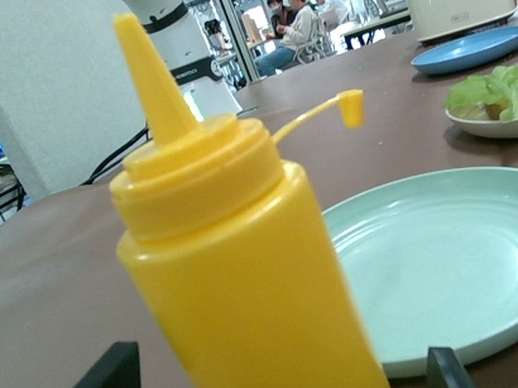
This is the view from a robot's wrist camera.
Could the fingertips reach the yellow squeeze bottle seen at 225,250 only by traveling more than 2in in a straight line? Yes.
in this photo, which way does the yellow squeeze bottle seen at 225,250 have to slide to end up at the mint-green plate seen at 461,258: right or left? Right.
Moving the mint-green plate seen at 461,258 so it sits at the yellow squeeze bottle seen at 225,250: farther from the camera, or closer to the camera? Closer.
